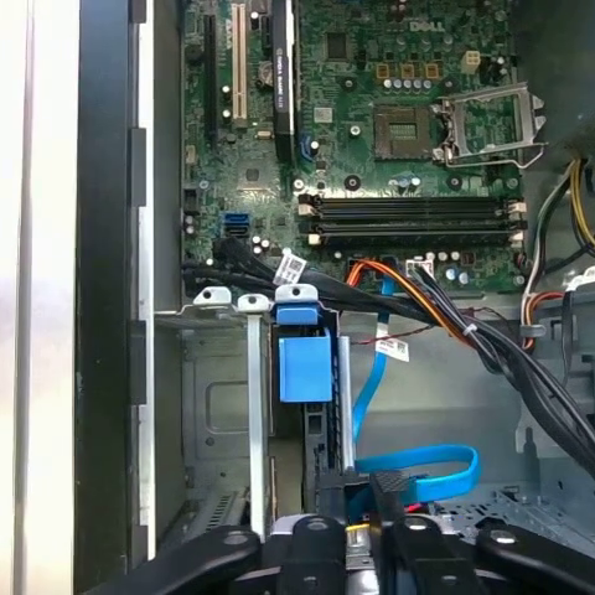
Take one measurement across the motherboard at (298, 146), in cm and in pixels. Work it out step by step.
Actual size ≈ 22.7 cm
Edges: (185, 146), (508, 146)
Apparent size = 508 - 185 = 323 px
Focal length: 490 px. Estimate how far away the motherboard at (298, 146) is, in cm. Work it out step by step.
Distance from the camera = focal length · actual size / apparent size = 490 · 22.7 / 323 = 34.4 cm
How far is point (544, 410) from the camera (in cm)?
24.4
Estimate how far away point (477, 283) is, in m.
0.353
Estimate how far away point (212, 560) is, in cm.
9.7
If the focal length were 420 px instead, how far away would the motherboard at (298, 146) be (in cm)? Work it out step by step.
Distance from the camera = focal length · actual size / apparent size = 420 · 22.7 / 323 = 29.5 cm
